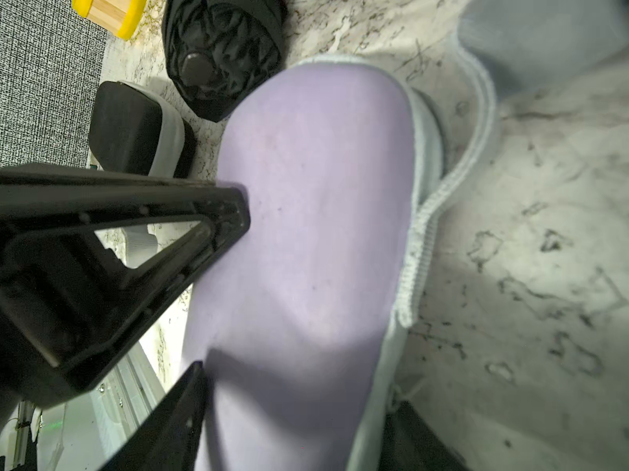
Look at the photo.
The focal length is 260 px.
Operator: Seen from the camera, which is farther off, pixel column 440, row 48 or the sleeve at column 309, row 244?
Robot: pixel column 440, row 48
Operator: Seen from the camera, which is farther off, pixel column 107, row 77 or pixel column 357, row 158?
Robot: pixel column 107, row 77
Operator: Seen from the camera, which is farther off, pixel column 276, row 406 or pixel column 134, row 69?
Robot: pixel column 134, row 69
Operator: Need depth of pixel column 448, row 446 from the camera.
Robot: 0.087 m
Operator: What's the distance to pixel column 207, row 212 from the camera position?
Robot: 0.086 m
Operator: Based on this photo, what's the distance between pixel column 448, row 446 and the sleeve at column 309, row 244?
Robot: 0.072 m
